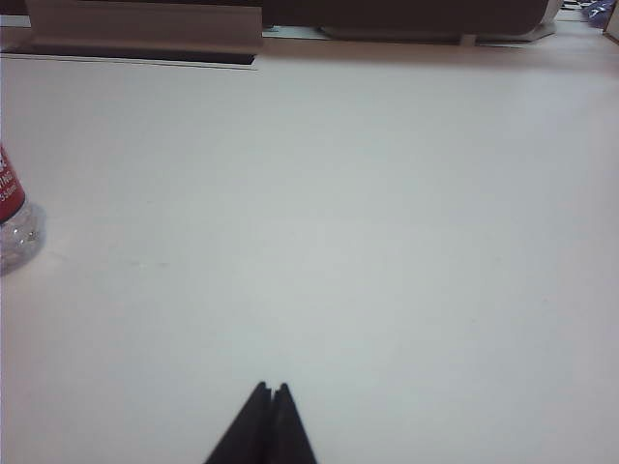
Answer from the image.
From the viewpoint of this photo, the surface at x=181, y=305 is 27 cm away.
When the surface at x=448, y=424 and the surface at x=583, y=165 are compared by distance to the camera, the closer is the surface at x=448, y=424.
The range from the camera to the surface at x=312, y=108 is 52 cm.
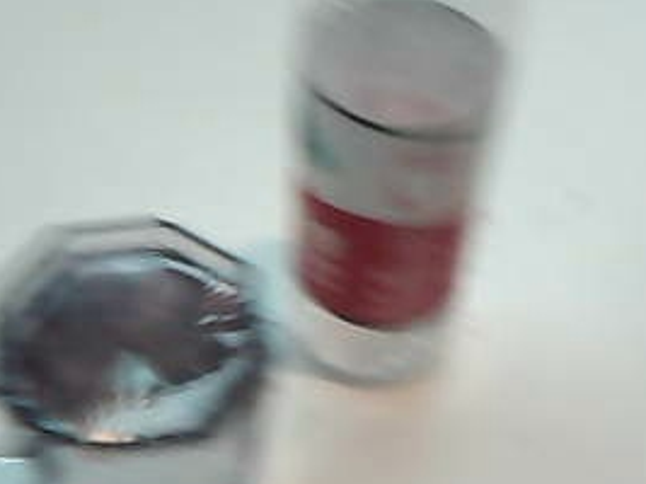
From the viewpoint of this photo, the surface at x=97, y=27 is 55 cm away.
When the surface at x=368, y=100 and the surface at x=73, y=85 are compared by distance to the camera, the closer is the surface at x=368, y=100.
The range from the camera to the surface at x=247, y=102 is 52 cm.
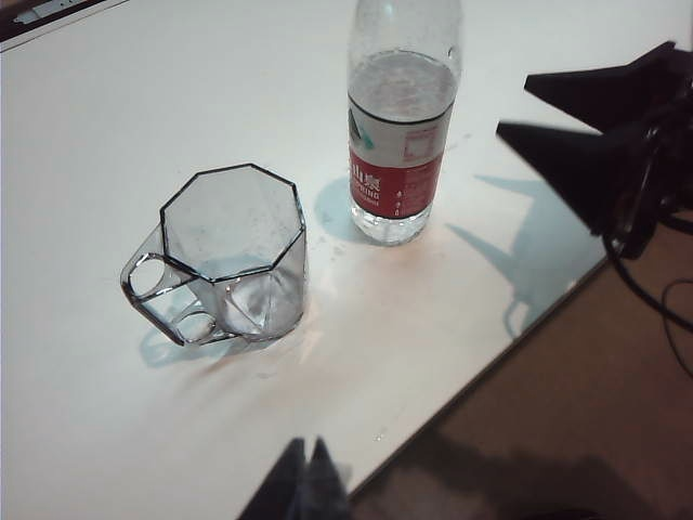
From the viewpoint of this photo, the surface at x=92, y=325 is 35 cm away.
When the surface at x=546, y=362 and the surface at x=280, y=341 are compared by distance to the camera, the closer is the surface at x=280, y=341.
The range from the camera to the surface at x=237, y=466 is 30 cm.
